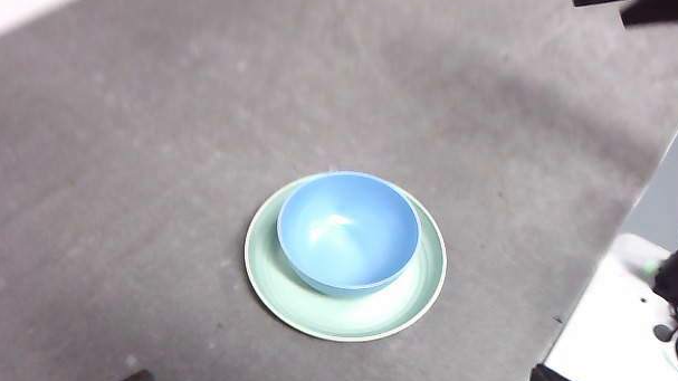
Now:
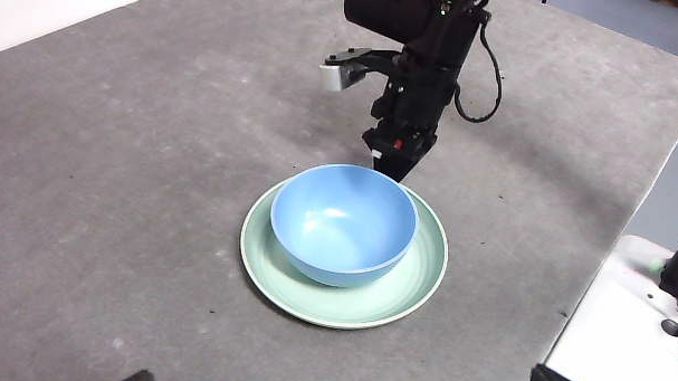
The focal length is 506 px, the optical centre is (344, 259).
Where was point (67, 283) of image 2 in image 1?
[78, 299]
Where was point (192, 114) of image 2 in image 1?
[190, 108]
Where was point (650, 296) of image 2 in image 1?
[643, 300]
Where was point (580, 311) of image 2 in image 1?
[575, 316]
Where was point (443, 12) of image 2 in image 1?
moved
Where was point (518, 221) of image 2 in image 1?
[518, 222]
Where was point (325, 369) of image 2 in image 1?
out of view
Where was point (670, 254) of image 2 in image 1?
[667, 253]
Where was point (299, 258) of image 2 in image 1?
[303, 275]
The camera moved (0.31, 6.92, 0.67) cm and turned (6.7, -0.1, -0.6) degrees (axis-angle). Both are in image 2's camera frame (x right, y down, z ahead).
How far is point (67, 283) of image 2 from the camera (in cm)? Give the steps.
In image 1: (78, 299)
Lens distortion: small
Without the rotation = (78, 299) rotated by (-6.7, 0.1, 0.6) degrees = (74, 356)
Parallax in y = 356 − 283 = 73 px
Pixels from centre = 356 − 259 = 97 px
Depth = (focal length × move down − pixels from centre × move ahead) / parallax = (506 × 6.92 − 97 × 0.67) / 73 = (3501.52 − 64.99) / 73 = 3436.53 / 73 = 47.1 cm
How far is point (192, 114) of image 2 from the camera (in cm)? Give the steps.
In image 1: (190, 108)
Lens distortion: small
Without the rotation = (190, 108) rotated by (-6.7, 0.1, 0.6) degrees = (196, 169)
Parallax in y = 169 − 114 = 55 px
Pixels from centre = 169 − 259 = -90 px
Depth = (focal length × move down − pixels from centre × move ahead) / parallax = (506 × 6.92 − (-90) × 0.67) / 55 = (3501.52 − (-60.3)) / 55 = 3561.82 / 55 = 64.8 cm
